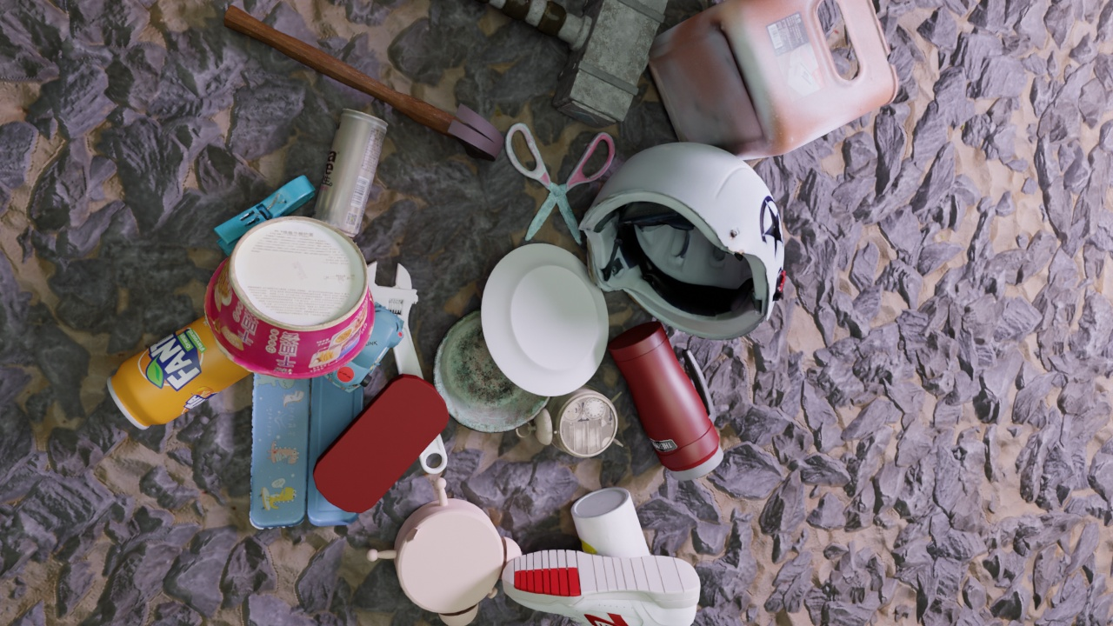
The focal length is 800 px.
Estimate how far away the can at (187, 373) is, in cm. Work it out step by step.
Opposite edges: (118, 408), (220, 349)
Actual size ≈ 12.7 cm
Size in the image = √((220 - 118)² + (408 - 349)²) = 118 px
Distance = focal length × actual size / size in the image = 800 × 12.7 / 118 = 86.1 cm
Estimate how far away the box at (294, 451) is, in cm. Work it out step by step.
Opposite edges: (315, 377), (315, 526)
Actual size ≈ 17.5 cm
Size in the image = 526 - 377 = 149 px
Distance = focal length × actual size / size in the image = 800 × 17.5 / 149 = 94.0 cm
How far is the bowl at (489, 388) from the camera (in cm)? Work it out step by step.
Opposite edges: (448, 329), (525, 424)
Actual size ≈ 15.0 cm
Size in the image = √((525 - 448)² + (424 - 329)²) = 122 px
Distance = focal length × actual size / size in the image = 800 × 15.0 / 122 = 98.4 cm
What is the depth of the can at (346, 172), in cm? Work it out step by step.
Opposite edges: (365, 113), (334, 227)
Actual size ≈ 13.4 cm
Size in the image = √((365 - 334)² + (227 - 113)²) = 118 px
Distance = focal length × actual size / size in the image = 800 × 13.4 / 118 = 90.8 cm
